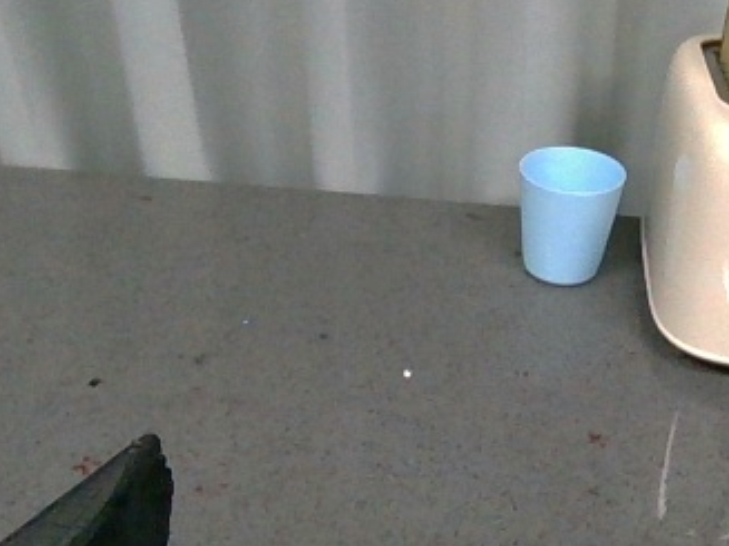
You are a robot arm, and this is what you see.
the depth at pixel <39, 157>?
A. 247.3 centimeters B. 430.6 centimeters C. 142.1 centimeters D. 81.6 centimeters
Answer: D.
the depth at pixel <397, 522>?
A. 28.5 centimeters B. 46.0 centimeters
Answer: B.
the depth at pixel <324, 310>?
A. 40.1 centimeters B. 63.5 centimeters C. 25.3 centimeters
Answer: B.
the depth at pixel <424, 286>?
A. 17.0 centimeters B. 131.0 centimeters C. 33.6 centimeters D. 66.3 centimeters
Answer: D.
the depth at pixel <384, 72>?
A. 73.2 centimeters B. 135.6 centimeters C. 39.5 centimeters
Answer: A.
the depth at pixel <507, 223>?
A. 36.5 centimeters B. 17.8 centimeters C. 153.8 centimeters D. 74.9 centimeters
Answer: D.
